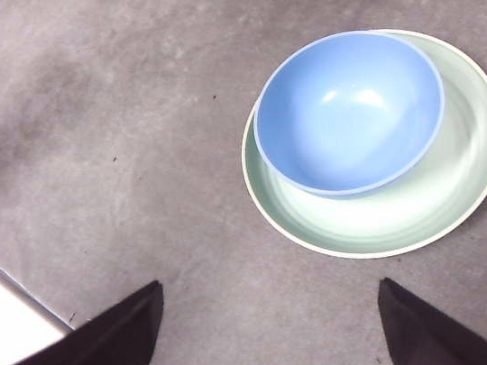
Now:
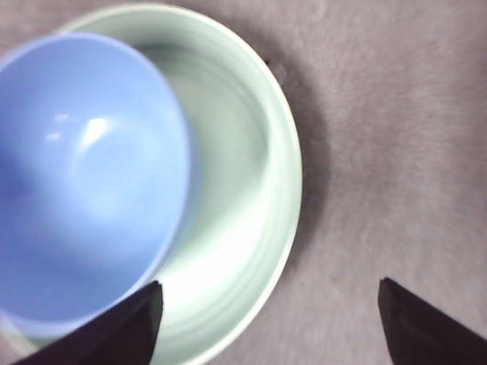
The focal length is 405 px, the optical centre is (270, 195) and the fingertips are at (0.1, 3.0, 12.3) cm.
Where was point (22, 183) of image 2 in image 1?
[288, 116]
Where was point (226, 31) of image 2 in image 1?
[463, 55]
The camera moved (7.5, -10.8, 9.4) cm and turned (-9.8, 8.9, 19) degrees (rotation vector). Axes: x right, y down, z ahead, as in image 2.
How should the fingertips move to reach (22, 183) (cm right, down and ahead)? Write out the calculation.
Same point in image 1: (288, 116)
Lens distortion: small
With the camera's turn undone = (288, 116) rotated by (9.8, -8.9, -19) degrees = (185, 50)
Parallax in x = 185 - 22 = 163 px
Pixels from centre = 185 - 270 = -85 px
Depth = (focal length × move right - pixels from centre × move ahead) / parallax = (405 × 7.5 - (-85) × 9.4) / 163 = (3037.5 - (-799)) / 163 = 3836.5 / 163 = 23.5 cm
Right of the camera ≈ -14.2 cm
Down from the camera ≈ -0.7 cm
From the fingertips = (right, down, depth) - fingertips = (-14.2, -0.7, 23.5) - (0.1, 3.0, 12.3) = (-14.3, -3.7, 11.2) cm
Between the fingers? no
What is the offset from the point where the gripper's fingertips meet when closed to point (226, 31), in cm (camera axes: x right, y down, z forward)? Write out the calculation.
Same point in image 1: (463, 55)
Lens distortion: small
With the camera's turn undone = (463, 55) rotated by (9.8, -8.9, -19) degrees = (337, -66)
Parallax in x = 337 - 226 = 111 px
Pixels from centre = 337 - 270 = 67 px
Depth = (focal length × move right - pixels from centre × move ahead) / parallax = (405 × 7.5 - 67 × 9.4) / 111 = (3037.5 - 629.8) / 111 = 2407.7 / 111 = 21.7 cm
Right of the camera = (x - centre x) × depth / focal length = (226 - 270) × 21.7 / 405 = -2.4 cm
Down from the camera = (y - centre y) × depth / focal length = (31 - 195) × 21.7 / 405 = -8.8 cm
From the fingertips = (right, down, depth) - fingertips = (-2.4, -8.8, 21.7) - (0.1, 3.0, 12.3) = (-2.5, -11.8, 9.4) cm
Between the fingers? no
